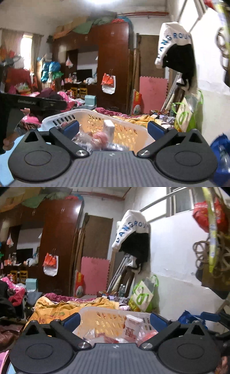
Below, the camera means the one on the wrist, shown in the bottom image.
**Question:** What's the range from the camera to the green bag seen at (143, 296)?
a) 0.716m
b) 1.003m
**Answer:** b) 1.003m

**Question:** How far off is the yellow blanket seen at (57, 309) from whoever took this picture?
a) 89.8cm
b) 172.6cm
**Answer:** a) 89.8cm

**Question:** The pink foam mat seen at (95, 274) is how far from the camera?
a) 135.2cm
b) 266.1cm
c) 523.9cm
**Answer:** b) 266.1cm

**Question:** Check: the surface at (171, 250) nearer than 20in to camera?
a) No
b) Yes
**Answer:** a) No

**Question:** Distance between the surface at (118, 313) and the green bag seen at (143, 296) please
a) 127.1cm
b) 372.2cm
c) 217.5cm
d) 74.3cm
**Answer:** d) 74.3cm

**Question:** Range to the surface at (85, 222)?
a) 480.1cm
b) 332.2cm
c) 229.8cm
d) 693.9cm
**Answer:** c) 229.8cm

